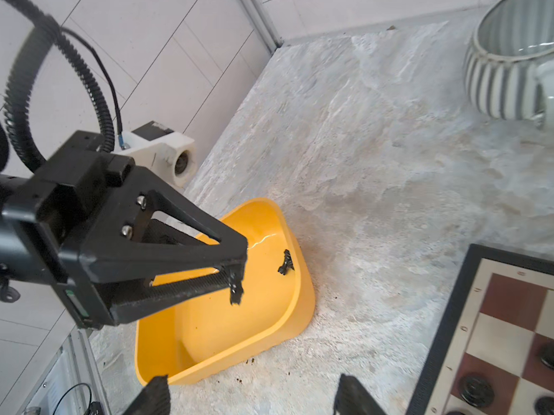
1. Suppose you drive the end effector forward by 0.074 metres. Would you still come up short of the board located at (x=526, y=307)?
Yes.
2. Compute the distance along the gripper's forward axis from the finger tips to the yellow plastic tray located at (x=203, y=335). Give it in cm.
Around 22.8 centimetres forward.
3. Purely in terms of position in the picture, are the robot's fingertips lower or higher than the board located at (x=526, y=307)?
In the picture, the robot's fingertips appear lower than the board located at (x=526, y=307).
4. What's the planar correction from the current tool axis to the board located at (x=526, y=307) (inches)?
In the tool frame, pointing the fingers straight at the board located at (x=526, y=307) calls for a shift of 8.0 inches to the right and 1.9 inches down.
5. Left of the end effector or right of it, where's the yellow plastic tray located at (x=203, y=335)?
I'm going with left.
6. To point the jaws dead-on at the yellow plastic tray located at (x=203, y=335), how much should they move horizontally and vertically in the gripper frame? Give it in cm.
The gripper should go 6.2 centimetres to the left and 20.7 centimetres down.
